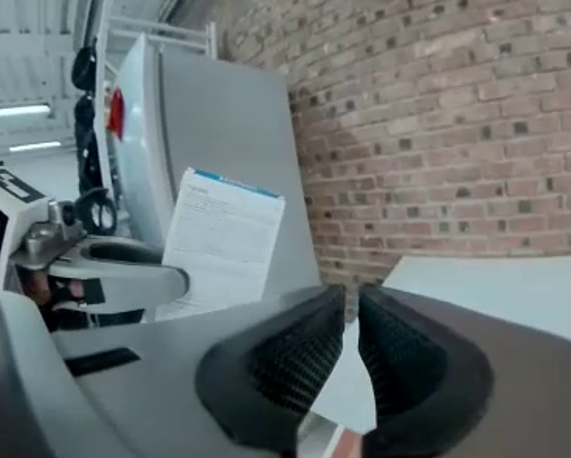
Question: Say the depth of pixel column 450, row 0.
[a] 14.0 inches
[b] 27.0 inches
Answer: [a] 14.0 inches

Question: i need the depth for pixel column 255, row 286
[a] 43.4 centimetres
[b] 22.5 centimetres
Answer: [b] 22.5 centimetres

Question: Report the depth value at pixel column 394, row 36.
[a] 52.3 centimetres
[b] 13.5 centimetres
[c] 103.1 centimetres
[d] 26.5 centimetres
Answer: [a] 52.3 centimetres

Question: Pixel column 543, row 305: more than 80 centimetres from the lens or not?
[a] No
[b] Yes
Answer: [a] No

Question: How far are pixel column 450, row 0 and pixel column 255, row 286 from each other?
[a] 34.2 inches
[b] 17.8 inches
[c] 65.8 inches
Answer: [a] 34.2 inches

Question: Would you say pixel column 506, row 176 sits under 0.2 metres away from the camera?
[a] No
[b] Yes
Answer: [a] No

